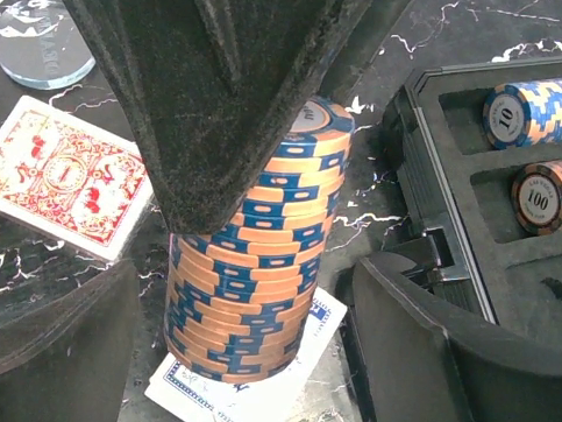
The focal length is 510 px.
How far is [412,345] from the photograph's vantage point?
0.10 metres

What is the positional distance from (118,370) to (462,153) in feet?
0.83

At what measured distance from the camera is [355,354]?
11.34 inches

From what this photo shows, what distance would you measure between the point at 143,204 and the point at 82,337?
7.17 inches

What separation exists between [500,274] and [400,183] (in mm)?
81

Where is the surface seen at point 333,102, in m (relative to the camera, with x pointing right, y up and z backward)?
(0.013, 0.027, -0.125)

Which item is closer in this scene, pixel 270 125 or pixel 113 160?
pixel 270 125

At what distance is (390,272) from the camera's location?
131 mm

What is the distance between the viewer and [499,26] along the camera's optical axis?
394mm

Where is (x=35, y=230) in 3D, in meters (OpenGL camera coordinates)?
(-0.136, -0.011, -0.271)

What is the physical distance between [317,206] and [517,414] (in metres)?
0.06

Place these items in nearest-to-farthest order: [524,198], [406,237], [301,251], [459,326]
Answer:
[459,326]
[301,251]
[524,198]
[406,237]

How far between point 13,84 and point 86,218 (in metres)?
0.11

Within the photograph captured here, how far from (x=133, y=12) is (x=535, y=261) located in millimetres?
259

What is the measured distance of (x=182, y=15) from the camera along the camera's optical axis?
8.1 cm

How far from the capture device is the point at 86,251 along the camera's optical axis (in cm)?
26.0

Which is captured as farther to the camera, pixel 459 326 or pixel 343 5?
pixel 459 326

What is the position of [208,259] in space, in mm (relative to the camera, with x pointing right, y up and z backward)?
(-16, -11, -113)

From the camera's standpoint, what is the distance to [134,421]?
252 millimetres

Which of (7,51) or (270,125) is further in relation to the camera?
(7,51)

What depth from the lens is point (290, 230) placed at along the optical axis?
4.31 inches

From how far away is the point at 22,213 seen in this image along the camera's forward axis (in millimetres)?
256

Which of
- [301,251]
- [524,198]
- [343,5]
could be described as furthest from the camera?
[524,198]
